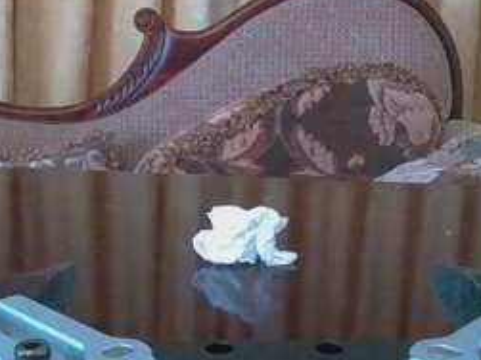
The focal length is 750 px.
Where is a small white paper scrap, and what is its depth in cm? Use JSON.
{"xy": [242, 234], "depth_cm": 49.6}
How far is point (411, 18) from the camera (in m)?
1.900
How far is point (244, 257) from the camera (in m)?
0.497
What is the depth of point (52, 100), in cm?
248.2
